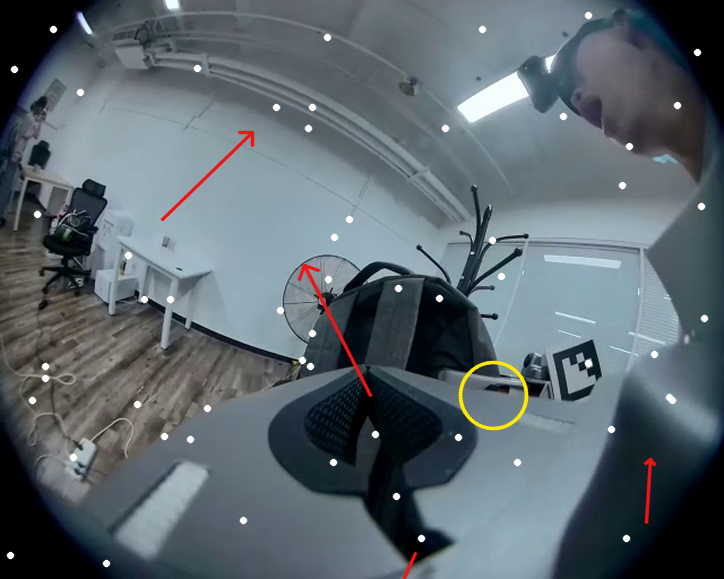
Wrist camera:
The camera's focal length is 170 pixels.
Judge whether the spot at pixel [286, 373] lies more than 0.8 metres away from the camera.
Yes.

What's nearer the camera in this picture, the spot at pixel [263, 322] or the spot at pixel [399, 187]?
The spot at pixel [263, 322].

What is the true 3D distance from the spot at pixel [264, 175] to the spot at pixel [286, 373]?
~2.18 metres.

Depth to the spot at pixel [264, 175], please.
~1.47 metres.

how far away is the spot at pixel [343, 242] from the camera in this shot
~1.93 metres.

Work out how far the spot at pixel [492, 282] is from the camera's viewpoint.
~1.49 metres.

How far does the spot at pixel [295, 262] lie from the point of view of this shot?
~1.77 metres.

